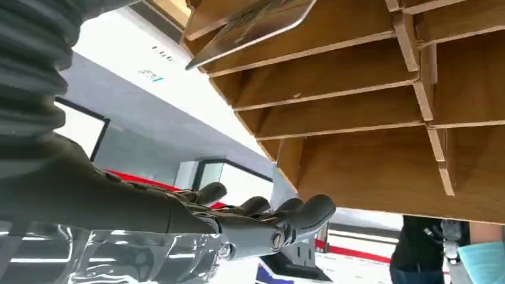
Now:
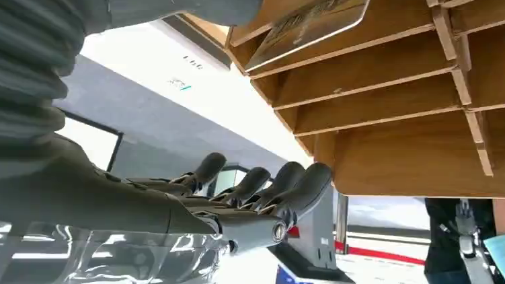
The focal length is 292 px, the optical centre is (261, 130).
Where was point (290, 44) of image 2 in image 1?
[232, 42]
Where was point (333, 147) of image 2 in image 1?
[300, 152]
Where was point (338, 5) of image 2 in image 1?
[288, 2]
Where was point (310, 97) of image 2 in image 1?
[269, 100]
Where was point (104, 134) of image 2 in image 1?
[90, 119]
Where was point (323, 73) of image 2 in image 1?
[286, 76]
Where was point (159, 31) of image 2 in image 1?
[124, 19]
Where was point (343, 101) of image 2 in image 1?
[305, 108]
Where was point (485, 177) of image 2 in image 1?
[446, 196]
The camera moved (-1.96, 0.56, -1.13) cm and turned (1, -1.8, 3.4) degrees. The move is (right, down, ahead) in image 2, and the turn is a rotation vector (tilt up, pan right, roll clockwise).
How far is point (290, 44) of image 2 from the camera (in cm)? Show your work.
Match in image 1: (232, 42)
Lens distortion: small
With the camera's turn undone = (232, 42) rotated by (-1, 1.8, -3.4) degrees = (236, 49)
Disparity in x = 236 − 290 = -54 px
Pixels from centre = 236 − 261 = -25 px
Depth = (focal length × move right − pixels from centre × move ahead) / disparity = (292 × (-1.96) − (-25) × (-1.13)) / (-54) = (-572.32 − 28.25) / (-54) = -600.57 / (-54) = 11.1 cm
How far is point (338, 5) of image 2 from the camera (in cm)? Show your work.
Match in image 1: (288, 2)
Lens distortion: small
With the camera's turn undone = (288, 2) rotated by (-1, 1.8, -3.4) degrees = (290, 6)
Disparity in x = 290 − 338 = -48 px
Pixels from centre = 290 − 261 = 29 px
Depth = (focal length × move right − pixels from centre × move ahead) / disparity = (292 × (-1.96) − 29 × (-1.13)) / (-48) = (-572.32 − (-32.77)) / (-48) = -539.55 / (-48) = 11.2 cm
